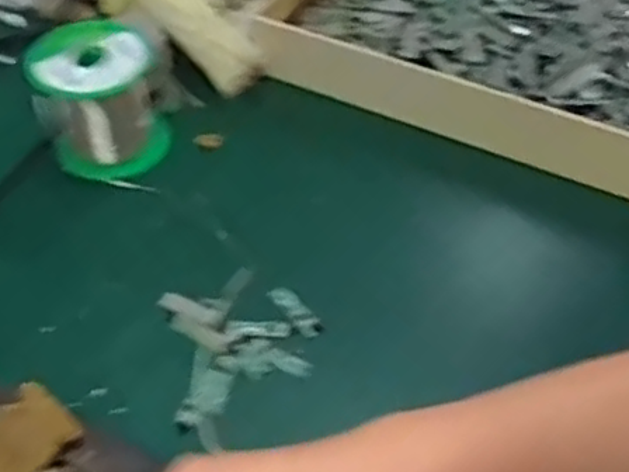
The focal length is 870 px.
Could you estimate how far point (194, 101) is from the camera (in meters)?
0.574

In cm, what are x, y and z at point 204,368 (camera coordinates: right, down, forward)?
(-5.5, 6.6, 43.8)

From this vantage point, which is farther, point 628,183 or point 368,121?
point 368,121

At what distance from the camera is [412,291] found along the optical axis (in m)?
0.624

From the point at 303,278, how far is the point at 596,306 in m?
0.202

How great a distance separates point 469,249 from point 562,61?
0.444 feet

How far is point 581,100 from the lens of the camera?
1.639 feet

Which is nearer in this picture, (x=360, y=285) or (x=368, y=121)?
(x=368, y=121)

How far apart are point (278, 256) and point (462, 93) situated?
0.185 meters

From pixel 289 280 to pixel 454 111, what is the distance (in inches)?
7.25

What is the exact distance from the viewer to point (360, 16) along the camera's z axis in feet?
1.900

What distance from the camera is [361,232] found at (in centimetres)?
58.8

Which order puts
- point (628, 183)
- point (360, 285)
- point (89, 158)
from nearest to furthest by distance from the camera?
point (628, 183)
point (89, 158)
point (360, 285)

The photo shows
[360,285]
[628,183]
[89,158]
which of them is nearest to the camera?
[628,183]

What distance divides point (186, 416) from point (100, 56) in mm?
215

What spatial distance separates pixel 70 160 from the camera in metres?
0.549

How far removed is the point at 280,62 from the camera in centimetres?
57.3

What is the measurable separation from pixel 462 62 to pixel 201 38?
172mm

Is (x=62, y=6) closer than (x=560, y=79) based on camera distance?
No

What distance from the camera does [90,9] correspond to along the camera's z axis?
62.6 centimetres

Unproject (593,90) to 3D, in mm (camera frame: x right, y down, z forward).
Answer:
(162, -85, 504)

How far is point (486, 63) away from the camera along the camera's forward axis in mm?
530

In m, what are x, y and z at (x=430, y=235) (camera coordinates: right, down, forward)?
(0.076, -0.001, 0.569)
